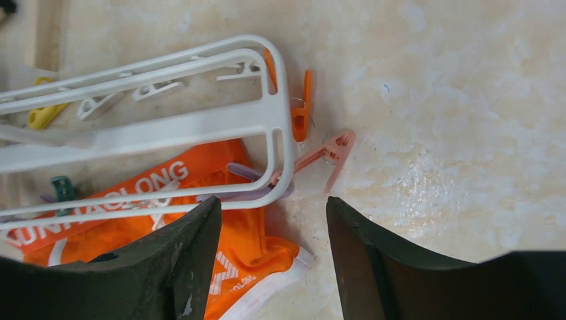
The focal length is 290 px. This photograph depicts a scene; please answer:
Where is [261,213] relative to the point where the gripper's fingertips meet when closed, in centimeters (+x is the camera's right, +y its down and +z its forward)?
(-1.4, 2.1, 8.2)

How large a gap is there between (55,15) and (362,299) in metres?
0.376

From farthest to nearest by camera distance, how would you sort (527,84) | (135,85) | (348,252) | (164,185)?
(164,185)
(135,85)
(527,84)
(348,252)

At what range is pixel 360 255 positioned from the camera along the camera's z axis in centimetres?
8.9

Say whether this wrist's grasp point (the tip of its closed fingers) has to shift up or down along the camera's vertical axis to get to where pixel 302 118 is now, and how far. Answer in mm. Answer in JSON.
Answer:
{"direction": "up", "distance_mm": 56}

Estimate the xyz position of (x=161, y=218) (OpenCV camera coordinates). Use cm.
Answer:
(-11.9, 5.5, 28.0)

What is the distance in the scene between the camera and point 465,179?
22.6 centimetres

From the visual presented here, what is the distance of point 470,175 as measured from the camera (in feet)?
0.739

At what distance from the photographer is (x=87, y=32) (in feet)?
0.954

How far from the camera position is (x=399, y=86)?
23.0 centimetres

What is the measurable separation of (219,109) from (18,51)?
0.268 m

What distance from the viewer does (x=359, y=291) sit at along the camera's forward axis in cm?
9.1

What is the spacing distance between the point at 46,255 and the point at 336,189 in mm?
288

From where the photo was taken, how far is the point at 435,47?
222 mm

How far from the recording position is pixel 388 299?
2.64 inches

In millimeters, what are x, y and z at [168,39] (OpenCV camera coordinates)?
(-109, -116, 271)

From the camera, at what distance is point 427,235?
23.7cm

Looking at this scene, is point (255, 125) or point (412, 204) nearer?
point (255, 125)

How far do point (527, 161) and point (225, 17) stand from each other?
0.272 m

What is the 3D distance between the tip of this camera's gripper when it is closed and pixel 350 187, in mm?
116

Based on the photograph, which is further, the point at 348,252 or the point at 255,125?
the point at 255,125

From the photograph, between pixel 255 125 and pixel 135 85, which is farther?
pixel 135 85

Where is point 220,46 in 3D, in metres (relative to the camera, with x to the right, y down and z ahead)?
(-0.050, -0.093, 0.231)

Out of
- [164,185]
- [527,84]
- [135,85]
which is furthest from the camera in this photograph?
[164,185]

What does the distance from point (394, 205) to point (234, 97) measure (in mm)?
168

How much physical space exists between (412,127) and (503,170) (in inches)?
2.94

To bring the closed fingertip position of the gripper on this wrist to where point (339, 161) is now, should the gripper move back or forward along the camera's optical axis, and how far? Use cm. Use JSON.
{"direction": "forward", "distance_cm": 9.6}
